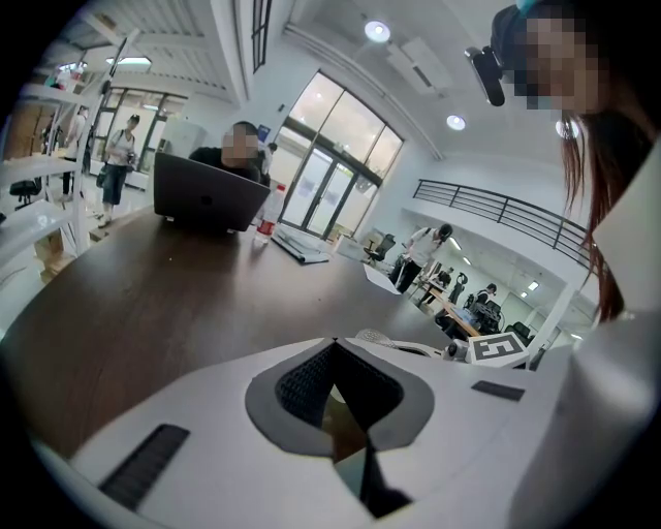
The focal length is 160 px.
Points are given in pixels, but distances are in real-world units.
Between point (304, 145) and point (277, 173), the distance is 3.3 feet.
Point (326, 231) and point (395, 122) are 13.6 feet apart.
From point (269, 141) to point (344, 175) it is 7.3 feet.
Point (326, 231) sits 15.7 feet from the camera.
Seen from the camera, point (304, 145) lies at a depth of 11.4 feet.
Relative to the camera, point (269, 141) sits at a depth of 9.6 feet.
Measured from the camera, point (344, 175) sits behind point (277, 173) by 2.2 feet.
